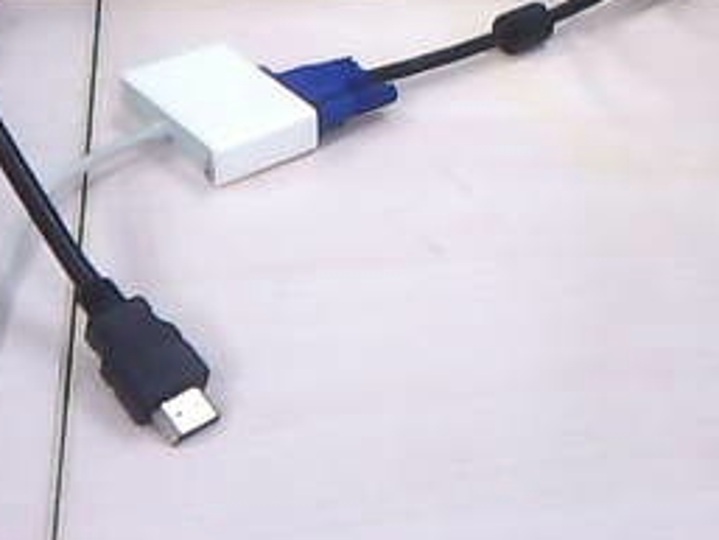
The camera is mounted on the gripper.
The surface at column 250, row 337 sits 13.5 in from the camera.
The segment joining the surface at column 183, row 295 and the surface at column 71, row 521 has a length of 3.2 in.
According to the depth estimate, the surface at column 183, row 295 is 14.1 in from the camera.
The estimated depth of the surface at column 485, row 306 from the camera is 14.0 in.
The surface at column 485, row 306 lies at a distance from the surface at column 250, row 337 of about 2.6 in.
